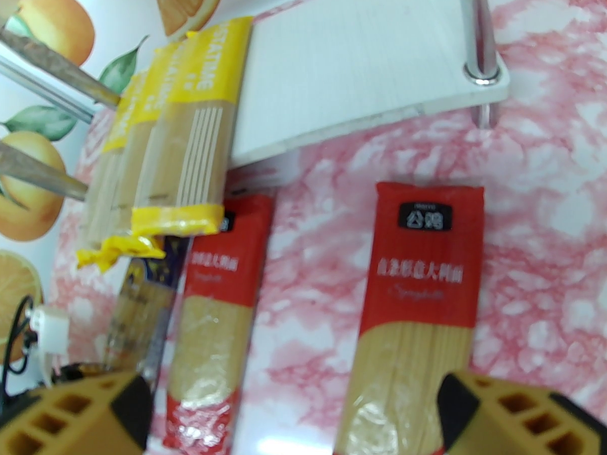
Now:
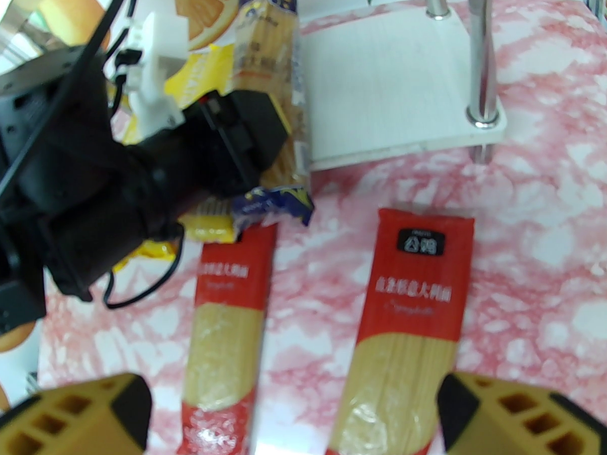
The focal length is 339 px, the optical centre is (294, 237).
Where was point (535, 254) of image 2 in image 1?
[553, 224]
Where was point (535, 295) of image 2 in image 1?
[557, 271]
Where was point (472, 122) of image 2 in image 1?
[472, 79]
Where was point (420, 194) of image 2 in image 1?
[422, 165]
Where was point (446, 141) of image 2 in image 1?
[445, 101]
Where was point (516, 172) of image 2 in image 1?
[524, 135]
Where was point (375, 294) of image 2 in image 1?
[377, 278]
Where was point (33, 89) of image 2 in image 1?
moved
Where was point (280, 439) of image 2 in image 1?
[283, 442]
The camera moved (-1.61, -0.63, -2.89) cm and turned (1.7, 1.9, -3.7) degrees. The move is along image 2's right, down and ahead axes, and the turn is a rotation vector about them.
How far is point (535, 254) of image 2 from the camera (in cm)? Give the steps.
Match in image 1: (553, 224)
Lens distortion: too large to triangulate
Estimated depth: about 23.3 cm
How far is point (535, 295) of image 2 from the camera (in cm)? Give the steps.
Match in image 1: (557, 271)
Lens distortion: too large to triangulate
Estimated depth: about 22.2 cm
